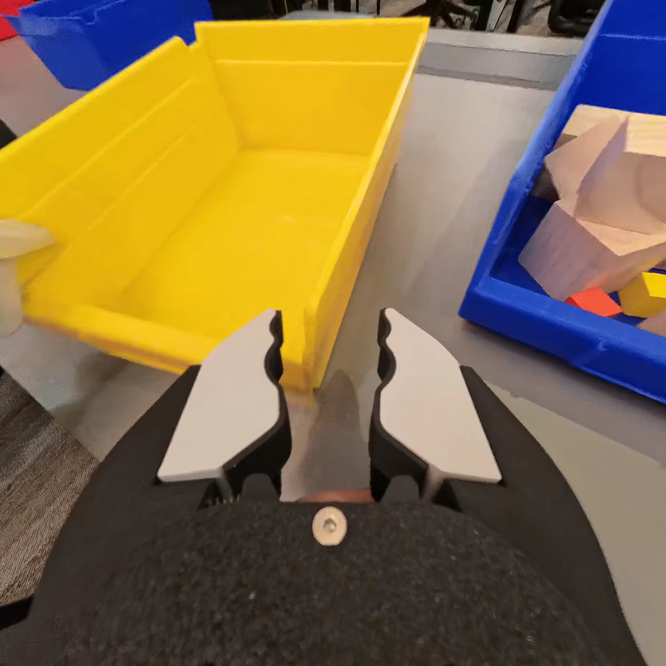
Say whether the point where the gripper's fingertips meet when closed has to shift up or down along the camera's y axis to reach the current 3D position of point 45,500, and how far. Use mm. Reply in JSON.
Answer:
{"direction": "down", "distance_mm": 487}

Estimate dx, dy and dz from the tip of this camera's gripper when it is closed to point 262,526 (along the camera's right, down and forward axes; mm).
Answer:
(-12, 44, -94)

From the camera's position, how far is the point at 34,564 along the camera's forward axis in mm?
729

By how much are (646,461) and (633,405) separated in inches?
1.22

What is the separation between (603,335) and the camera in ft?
0.428

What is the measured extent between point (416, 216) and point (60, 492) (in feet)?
3.835

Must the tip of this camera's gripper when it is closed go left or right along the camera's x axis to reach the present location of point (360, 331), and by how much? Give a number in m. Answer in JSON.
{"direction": "right", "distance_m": 0.021}

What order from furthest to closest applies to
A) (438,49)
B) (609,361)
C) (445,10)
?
(445,10)
(438,49)
(609,361)

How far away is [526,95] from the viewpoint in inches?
13.72

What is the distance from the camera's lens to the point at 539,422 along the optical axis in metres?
0.161

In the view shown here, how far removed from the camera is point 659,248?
0.156 metres

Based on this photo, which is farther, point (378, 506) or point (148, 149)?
point (148, 149)

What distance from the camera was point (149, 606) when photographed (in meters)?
0.040

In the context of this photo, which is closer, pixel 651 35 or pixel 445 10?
pixel 651 35

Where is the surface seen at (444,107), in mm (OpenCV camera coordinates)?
(139, -283, 351)

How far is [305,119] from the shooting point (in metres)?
0.292

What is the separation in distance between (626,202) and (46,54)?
2.932ft

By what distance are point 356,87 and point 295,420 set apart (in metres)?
0.296

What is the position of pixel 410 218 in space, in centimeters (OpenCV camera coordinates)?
(7.1, -10.4, 25.5)

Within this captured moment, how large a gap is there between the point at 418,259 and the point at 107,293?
253 mm

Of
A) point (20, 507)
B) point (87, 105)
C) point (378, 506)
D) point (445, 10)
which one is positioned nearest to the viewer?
point (378, 506)

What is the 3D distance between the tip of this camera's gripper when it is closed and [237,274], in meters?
0.129

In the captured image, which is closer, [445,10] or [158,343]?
[158,343]

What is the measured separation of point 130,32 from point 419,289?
693mm

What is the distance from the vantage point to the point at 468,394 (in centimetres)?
8.2

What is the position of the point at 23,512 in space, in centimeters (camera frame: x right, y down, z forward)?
(-87.3, 50.7, 78.9)

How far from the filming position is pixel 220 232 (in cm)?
26.4
